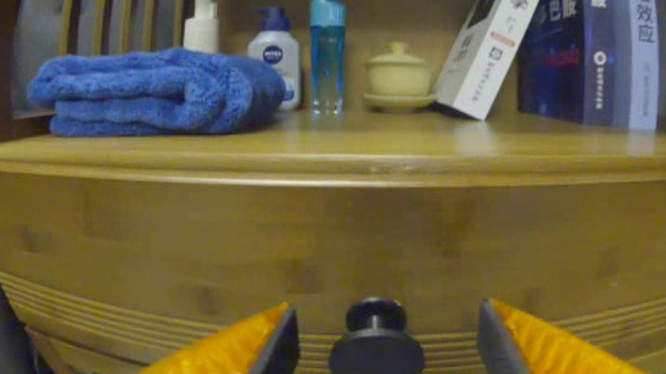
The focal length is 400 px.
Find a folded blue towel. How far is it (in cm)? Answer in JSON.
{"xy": [152, 94], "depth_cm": 21.1}
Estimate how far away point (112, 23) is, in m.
0.30
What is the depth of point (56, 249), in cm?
15.2
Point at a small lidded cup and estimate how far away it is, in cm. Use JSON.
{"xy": [398, 71], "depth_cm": 39.4}
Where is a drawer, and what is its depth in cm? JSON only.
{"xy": [371, 252], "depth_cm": 16.2}
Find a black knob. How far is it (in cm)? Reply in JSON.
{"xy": [375, 345], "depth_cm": 12.5}
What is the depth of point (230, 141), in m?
0.21
